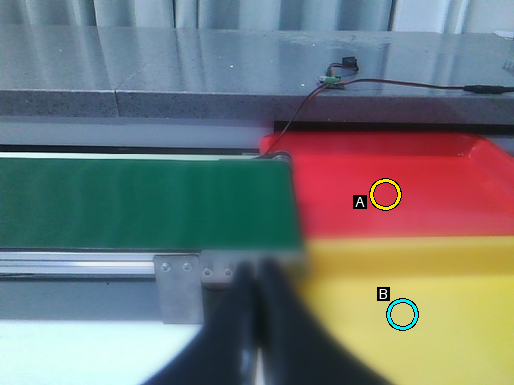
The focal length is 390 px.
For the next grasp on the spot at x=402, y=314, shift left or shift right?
right
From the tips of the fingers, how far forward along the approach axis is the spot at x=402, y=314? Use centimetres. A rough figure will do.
17
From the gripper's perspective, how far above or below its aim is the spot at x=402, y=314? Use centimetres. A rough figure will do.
down: 14
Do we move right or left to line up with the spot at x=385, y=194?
right
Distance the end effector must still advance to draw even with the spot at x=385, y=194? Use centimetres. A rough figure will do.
37
